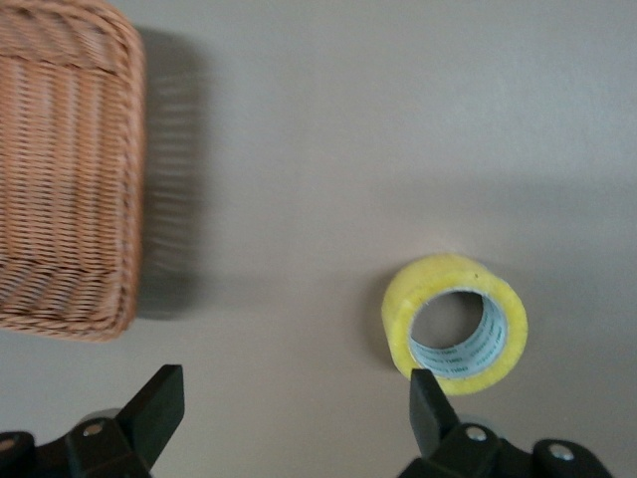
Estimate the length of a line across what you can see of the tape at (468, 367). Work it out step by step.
Actual span ≈ 11.7 cm
Edge pixels: (385, 295), (521, 353)
Span in pixels = √((521 − 385)² + (353 − 295)²) = 148 px
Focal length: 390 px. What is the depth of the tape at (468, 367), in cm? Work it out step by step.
Depth = focal length × actual span ÷ span in pixels = 390 × 11.7 ÷ 148 = 30.8 cm
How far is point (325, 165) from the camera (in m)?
0.324
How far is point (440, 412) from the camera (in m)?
0.117
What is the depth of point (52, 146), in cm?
32.1
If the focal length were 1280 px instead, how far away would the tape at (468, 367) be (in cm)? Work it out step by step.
Depth = focal length × actual span ÷ span in pixels = 1280 × 11.7 ÷ 148 = 101.2 cm
